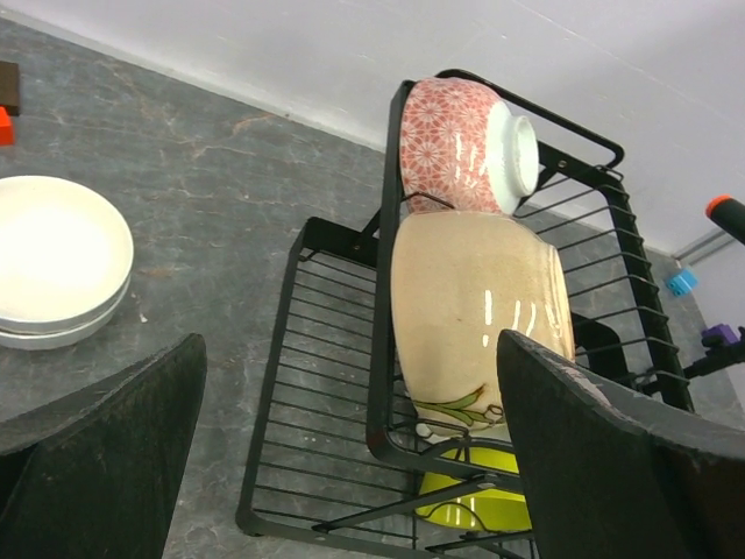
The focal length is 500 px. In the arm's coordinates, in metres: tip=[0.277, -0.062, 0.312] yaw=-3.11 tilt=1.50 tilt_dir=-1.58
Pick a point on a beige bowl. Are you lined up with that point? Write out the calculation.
Beige bowl: pixel (30, 243)
Spot straight below the gripper: (183, 517)
Offset right in the picture ≈ -0.142 m
Offset up in the picture ≈ 0.146 m
Picture right, in the arm's axes = (cos(yaw), sin(yaw)) = (cos(-3.11), sin(-3.11)) = (-1.000, -0.032)
Picture up, in the arm's axes = (-sin(yaw), cos(yaw)) = (0.032, -1.000)
Move = offset right · picture right + offset up · picture up = -0.142 · (-1.000, -0.032) + 0.146 · (0.032, -1.000) = (0.147, -0.141) m
Target = tip + move = (0.277, -0.062) + (0.147, -0.141) = (0.424, -0.203) m
Length of the move = √(0.147² + (-0.141)²) = 0.204 m
Lined up (within 0.02 m)? 0.204 ≥ 0.02, so no
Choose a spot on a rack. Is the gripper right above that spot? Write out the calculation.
Rack: pixel (342, 457)
Spot straight below the gripper: (183, 517)
Offset right in the picture ≈ 0.128 m
Offset up in the picture ≈ 0.057 m
Picture right, in the arm's axes = (cos(yaw), sin(yaw)) = (cos(-3.11), sin(-3.11)) = (-1.000, -0.032)
Picture up, in the arm's axes = (-sin(yaw), cos(yaw)) = (0.032, -1.000)
Move = offset right · picture right + offset up · picture up = 0.128 · (-1.000, -0.032) + 0.057 · (0.032, -1.000) = (-0.126, -0.061) m
Target = tip + move = (0.277, -0.062) + (-0.126, -0.061) = (0.151, -0.123) m
Length of the move = √((-0.126)² + (-0.061)²) = 0.140 m
Lined up (within 0.02 m)? 0.140 ≥ 0.02, so no
